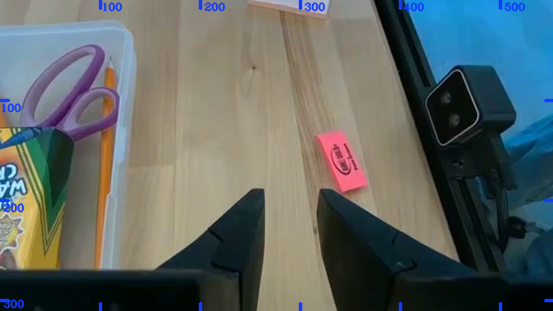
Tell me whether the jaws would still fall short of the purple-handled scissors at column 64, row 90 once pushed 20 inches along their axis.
No.
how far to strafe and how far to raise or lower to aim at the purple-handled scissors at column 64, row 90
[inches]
6.5 inches to the left and 0.4 inches up.
